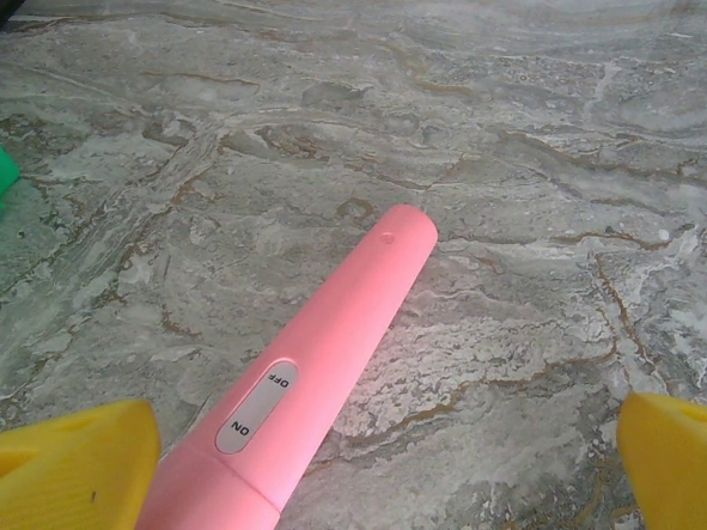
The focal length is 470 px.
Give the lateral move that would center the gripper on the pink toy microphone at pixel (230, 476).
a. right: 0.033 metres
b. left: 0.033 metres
b.

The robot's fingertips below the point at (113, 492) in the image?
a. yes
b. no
b.

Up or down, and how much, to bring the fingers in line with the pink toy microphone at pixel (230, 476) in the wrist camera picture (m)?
down: 0.013 metres

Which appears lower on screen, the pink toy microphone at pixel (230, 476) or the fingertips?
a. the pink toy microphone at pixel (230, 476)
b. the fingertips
a.

